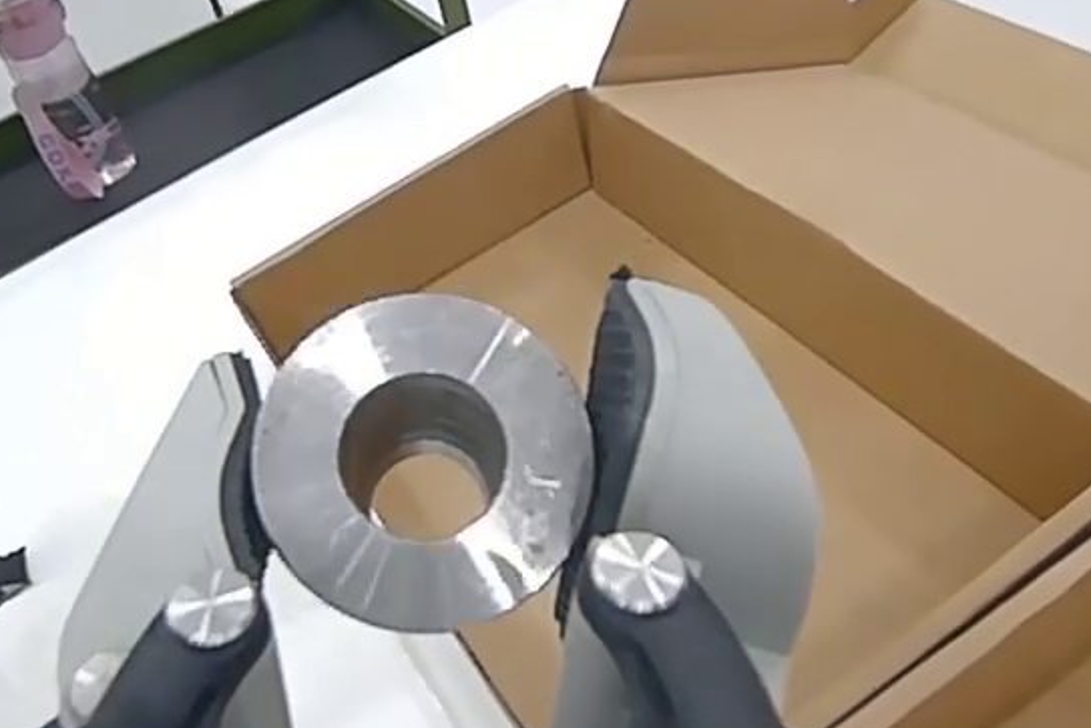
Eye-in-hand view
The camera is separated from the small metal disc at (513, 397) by 4 inches.
